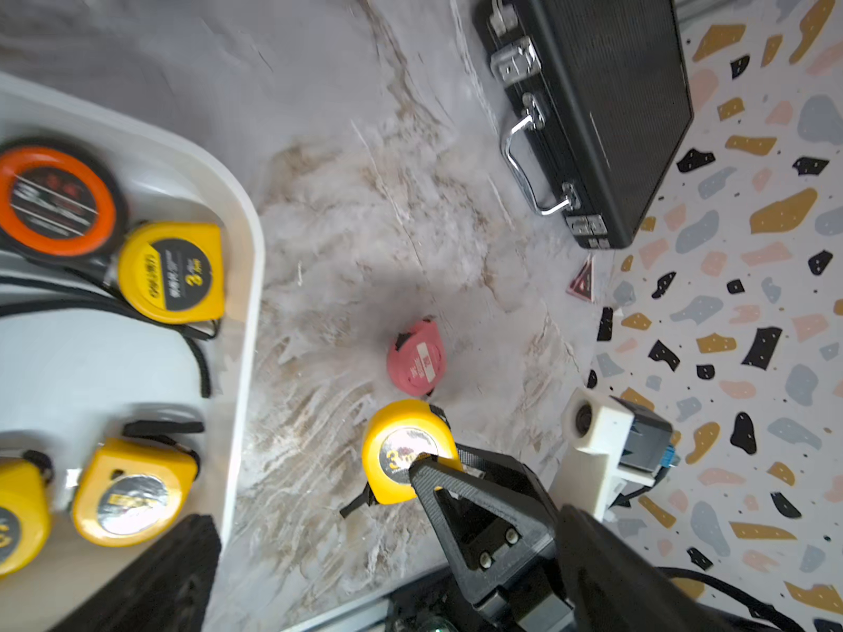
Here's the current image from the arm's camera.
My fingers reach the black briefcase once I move 0.177 m to the right, 0.145 m up and 0.318 m forward.
